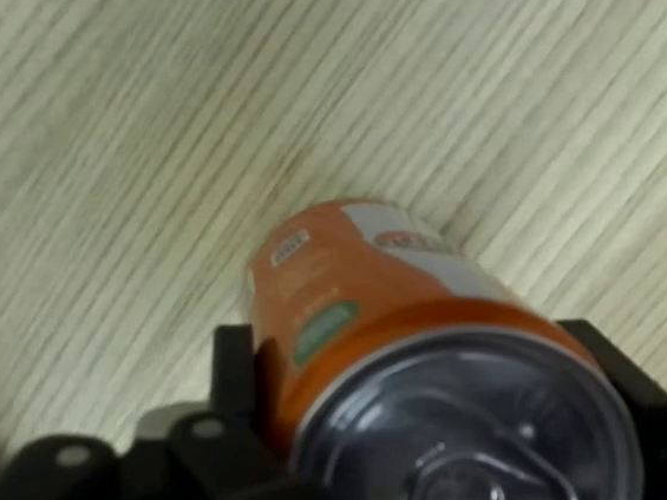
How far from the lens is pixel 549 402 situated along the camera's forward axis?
0.427 feet

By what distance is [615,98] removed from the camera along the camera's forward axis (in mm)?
227

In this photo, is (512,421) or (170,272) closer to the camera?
(512,421)

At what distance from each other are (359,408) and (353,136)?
0.107 meters

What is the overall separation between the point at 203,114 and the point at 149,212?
0.028 metres

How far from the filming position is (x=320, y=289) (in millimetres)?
152

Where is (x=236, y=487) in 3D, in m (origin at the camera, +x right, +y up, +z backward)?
(-0.012, -0.030, -0.107)

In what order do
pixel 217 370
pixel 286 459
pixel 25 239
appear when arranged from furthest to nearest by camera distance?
pixel 25 239 → pixel 217 370 → pixel 286 459

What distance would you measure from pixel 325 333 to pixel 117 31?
10.7 centimetres

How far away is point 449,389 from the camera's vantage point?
0.128 meters

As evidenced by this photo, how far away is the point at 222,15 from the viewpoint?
0.680 ft

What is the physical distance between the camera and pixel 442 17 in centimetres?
21.6

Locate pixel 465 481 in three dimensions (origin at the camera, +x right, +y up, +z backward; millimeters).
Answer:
(19, -34, -129)

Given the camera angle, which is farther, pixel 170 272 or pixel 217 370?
pixel 170 272

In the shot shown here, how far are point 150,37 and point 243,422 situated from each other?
0.377ft

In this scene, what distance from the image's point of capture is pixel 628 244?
0.779 ft

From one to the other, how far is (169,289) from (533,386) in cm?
11.6

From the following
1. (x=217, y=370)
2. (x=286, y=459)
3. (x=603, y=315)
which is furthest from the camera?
(x=603, y=315)

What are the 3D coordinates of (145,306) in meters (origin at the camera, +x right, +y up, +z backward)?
(-0.049, -0.015, -0.221)

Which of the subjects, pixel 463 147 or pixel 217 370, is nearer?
pixel 217 370

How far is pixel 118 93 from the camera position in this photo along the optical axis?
20.7 cm

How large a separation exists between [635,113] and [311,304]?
12.1cm

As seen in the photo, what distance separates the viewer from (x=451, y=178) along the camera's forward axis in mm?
226
